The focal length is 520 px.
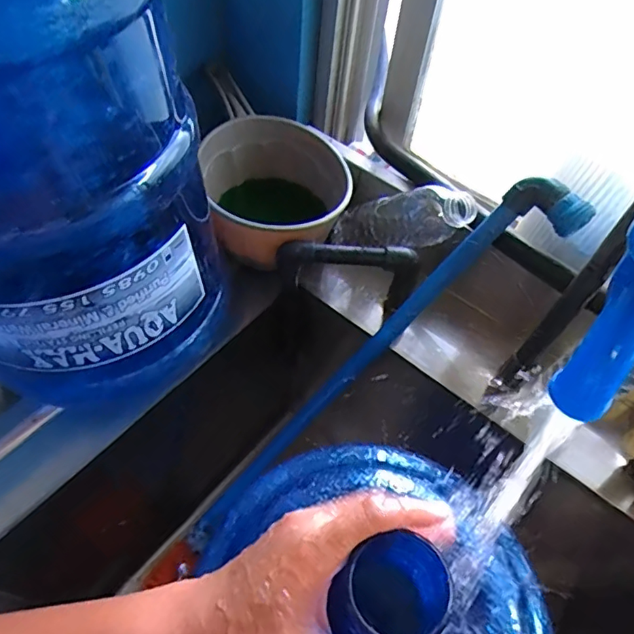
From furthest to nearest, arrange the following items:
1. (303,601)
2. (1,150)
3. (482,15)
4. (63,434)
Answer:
(482,15) > (63,434) > (1,150) > (303,601)

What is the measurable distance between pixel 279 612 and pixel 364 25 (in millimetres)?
617

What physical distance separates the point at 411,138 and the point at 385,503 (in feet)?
1.800

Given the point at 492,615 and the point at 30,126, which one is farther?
the point at 492,615

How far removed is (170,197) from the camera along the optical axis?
378 mm

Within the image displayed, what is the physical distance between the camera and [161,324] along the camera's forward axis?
0.439 meters

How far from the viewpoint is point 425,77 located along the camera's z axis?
0.631 metres

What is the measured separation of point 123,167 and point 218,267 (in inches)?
6.97

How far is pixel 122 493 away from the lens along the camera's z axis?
2.306 ft

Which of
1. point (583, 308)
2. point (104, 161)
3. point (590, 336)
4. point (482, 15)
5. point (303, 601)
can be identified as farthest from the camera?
point (482, 15)

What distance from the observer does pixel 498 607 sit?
0.337m

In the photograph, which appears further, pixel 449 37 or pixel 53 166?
pixel 449 37

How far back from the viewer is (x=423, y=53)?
606mm

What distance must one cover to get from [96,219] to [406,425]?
47.1 centimetres

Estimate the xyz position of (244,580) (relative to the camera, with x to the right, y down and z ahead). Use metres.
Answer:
(-0.038, 0.139, 0.272)

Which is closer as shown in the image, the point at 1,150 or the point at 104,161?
the point at 1,150

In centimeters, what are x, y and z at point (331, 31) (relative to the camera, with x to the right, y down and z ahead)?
(1.6, -31.6, 57.1)

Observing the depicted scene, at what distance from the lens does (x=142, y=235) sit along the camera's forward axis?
37.0 cm

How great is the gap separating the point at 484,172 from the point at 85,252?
1.861 ft

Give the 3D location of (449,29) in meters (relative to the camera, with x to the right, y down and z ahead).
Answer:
(0.151, -0.329, 0.591)

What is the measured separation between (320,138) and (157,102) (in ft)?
0.944

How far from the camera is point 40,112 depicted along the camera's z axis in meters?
0.269

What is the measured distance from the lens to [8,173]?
28.4 centimetres
